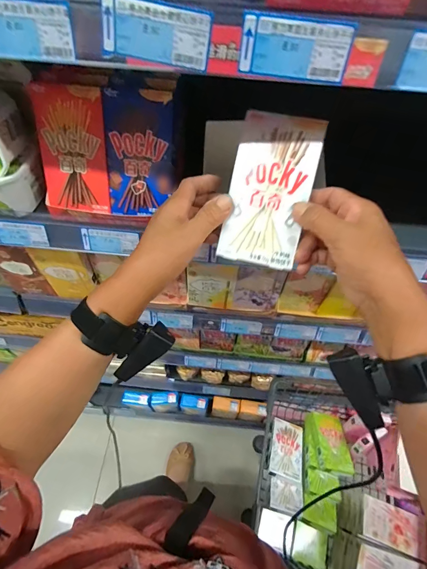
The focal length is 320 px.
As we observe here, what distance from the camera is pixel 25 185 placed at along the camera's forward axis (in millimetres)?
418

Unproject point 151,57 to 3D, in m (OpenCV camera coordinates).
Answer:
(-0.050, -0.182, 0.254)

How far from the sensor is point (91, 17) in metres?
0.242

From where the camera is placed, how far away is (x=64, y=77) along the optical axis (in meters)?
0.386

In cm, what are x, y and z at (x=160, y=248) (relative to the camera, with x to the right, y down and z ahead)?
(-5.3, -3.6, 31.6)

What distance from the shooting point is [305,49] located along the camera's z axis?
9.62 inches

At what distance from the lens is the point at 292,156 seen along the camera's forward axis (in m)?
0.325

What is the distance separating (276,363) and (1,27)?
77.8 cm

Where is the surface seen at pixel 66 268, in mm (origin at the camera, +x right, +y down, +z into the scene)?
(-248, -27, 537)

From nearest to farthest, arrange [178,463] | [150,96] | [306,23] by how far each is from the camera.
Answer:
1. [306,23]
2. [150,96]
3. [178,463]

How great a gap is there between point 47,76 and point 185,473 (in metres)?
1.247

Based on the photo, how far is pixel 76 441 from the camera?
46.20 inches

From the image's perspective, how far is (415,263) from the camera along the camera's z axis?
455 millimetres

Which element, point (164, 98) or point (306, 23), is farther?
point (164, 98)

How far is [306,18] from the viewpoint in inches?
9.31

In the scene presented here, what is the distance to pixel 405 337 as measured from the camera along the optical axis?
0.849 feet

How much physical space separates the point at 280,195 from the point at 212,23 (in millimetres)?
155

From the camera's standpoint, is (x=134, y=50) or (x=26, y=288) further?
(x=26, y=288)

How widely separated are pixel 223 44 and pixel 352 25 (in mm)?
96

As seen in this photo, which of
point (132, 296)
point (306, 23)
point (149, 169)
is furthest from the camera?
point (149, 169)

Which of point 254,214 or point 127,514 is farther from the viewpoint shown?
point 127,514

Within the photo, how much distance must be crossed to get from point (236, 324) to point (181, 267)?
33.0 cm

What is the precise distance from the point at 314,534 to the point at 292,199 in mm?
860
